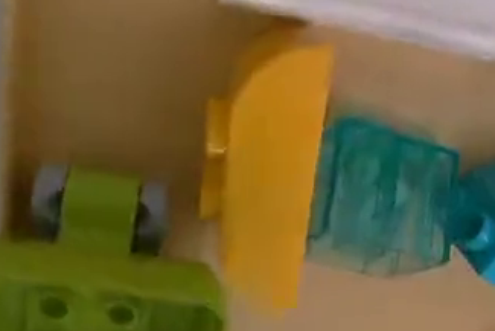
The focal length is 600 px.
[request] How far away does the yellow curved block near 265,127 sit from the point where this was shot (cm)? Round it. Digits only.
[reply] 13
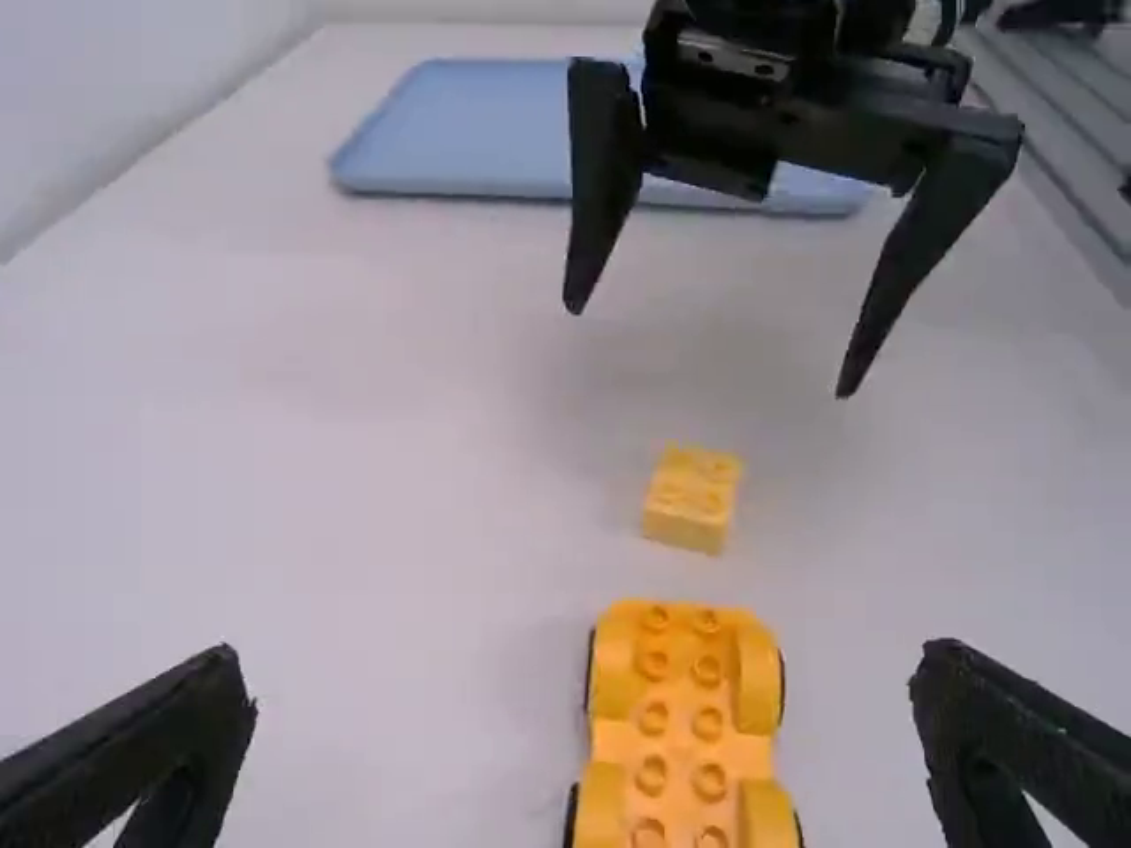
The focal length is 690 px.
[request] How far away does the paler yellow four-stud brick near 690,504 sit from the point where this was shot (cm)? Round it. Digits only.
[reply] 26
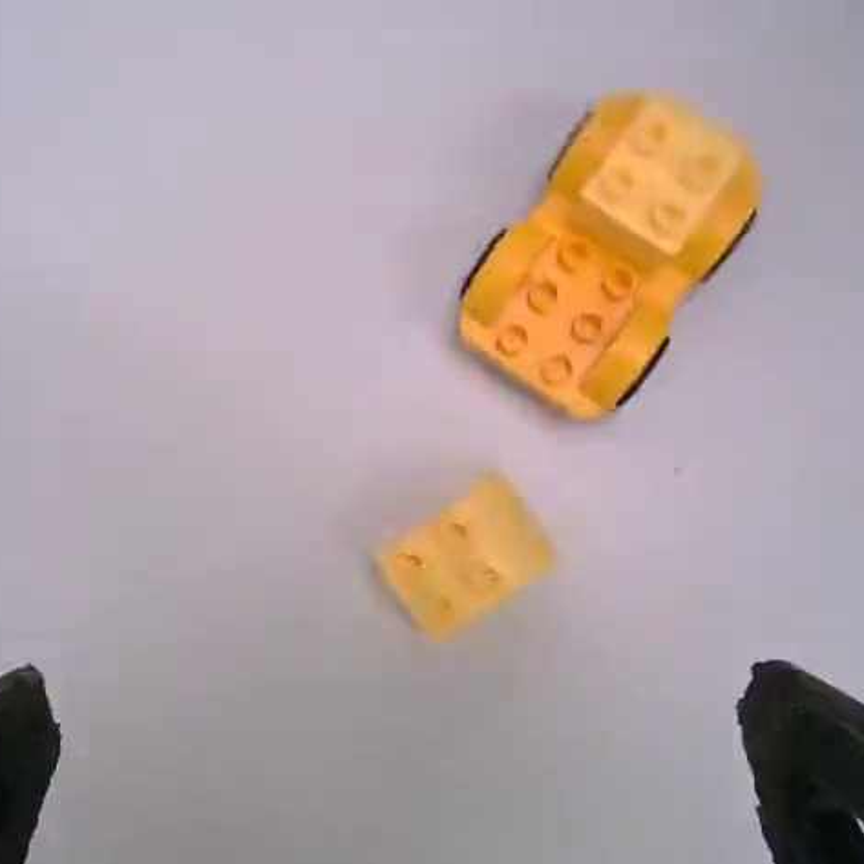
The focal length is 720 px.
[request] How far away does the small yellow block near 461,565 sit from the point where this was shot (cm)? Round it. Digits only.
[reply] 21
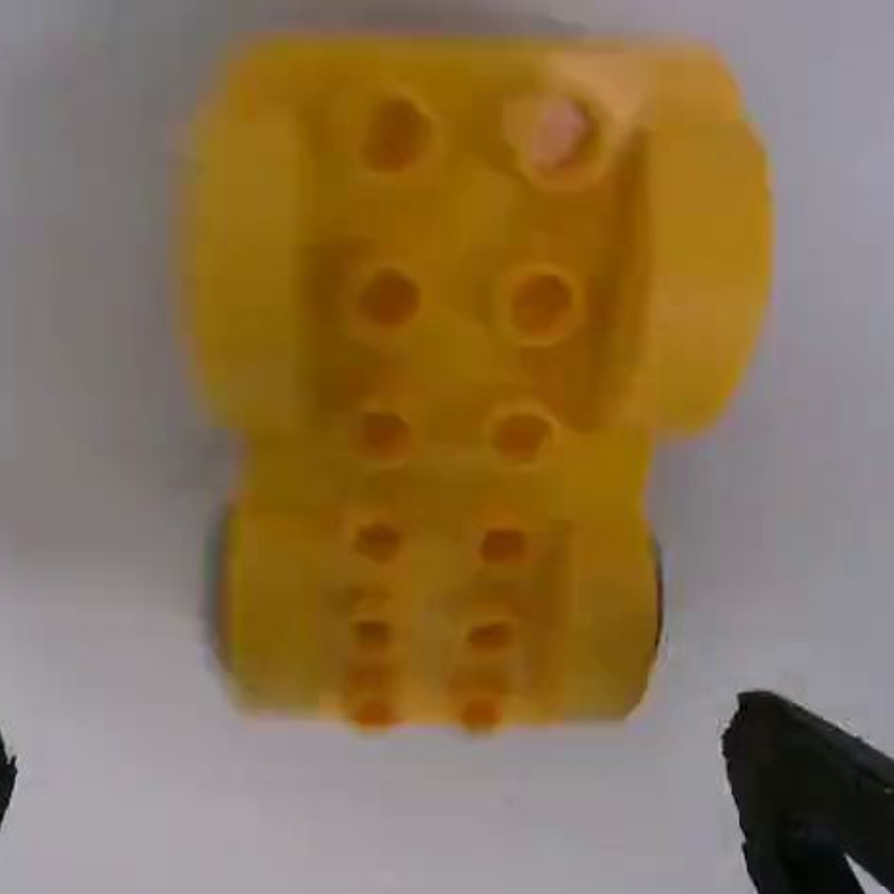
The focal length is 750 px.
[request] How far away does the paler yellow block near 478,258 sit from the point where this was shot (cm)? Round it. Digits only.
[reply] 8
